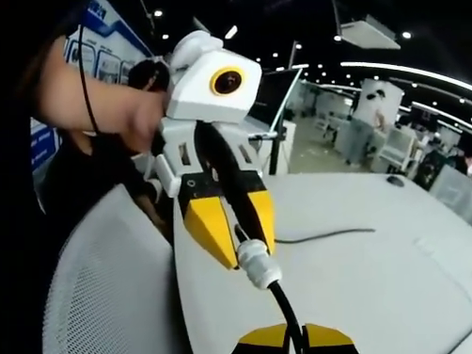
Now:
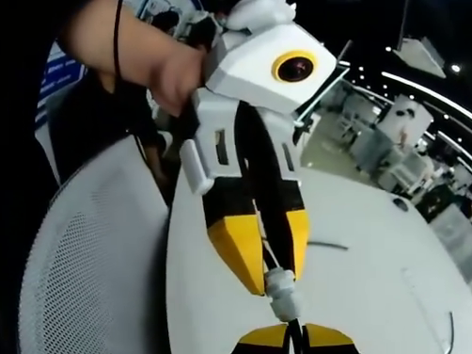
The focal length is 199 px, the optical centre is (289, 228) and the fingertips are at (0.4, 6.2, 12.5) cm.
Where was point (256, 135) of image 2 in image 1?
[213, 142]
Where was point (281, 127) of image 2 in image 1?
[236, 133]
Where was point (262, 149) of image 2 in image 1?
[220, 151]
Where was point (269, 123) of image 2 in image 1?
[224, 132]
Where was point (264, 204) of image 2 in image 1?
[228, 192]
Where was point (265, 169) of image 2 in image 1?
[225, 166]
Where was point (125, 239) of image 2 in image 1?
[136, 278]
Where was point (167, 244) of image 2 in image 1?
[176, 275]
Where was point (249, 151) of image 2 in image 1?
[209, 154]
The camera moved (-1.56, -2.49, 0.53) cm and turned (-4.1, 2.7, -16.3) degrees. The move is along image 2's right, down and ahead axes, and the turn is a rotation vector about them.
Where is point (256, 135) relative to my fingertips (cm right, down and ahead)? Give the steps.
Match in image 1: (213, 142)
Lens distortion: too large to triangulate
Depth ≈ 13.3 cm
Right of the camera ≈ -2.4 cm
Down from the camera ≈ -6.8 cm
Offset = (right, down, depth) - fingertips = (-2.4, -6.8, 13.3) - (0.4, 6.2, 12.5) = (-2.8, -13.0, 0.8) cm
Would closing now pinch that exact spot? no
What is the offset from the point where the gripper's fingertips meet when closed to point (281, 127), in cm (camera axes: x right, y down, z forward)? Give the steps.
Match in image 1: (236, 133)
Lens distortion: too large to triangulate
Depth ≈ 14.0 cm
Right of the camera ≈ -0.6 cm
Down from the camera ≈ -7.8 cm
Offset = (right, down, depth) - fingertips = (-0.6, -7.8, 14.0) - (0.4, 6.2, 12.5) = (-1.0, -14.0, 1.5) cm
Would closing now pinch that exact spot? no
